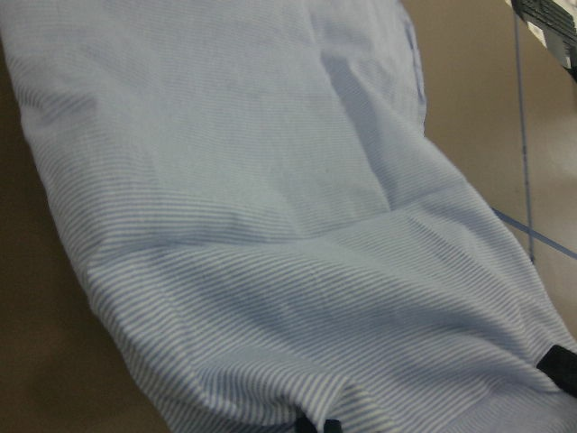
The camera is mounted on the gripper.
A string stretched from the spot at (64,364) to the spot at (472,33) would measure 62.7 cm.
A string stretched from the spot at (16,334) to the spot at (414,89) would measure 38.9 cm.
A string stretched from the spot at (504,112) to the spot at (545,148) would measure 14.0 cm.
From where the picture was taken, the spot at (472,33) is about 58.8 cm away.
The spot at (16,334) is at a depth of 19.7 cm.
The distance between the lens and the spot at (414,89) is 42.4 cm.
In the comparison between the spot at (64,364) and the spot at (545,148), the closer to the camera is the spot at (64,364).
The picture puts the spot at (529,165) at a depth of 62.4 cm.
